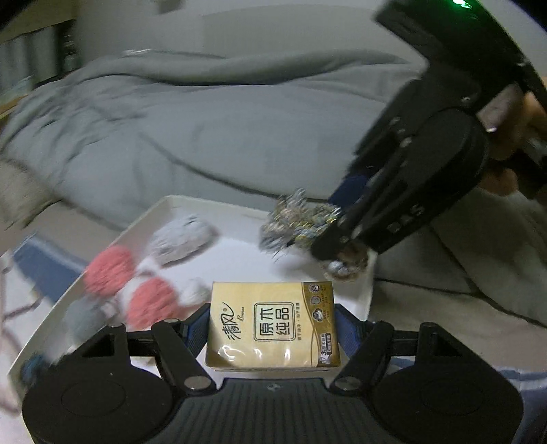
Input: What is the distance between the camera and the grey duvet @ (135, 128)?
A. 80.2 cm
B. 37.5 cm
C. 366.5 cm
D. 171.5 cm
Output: B.
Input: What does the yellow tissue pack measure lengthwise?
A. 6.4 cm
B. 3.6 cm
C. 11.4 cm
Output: A.
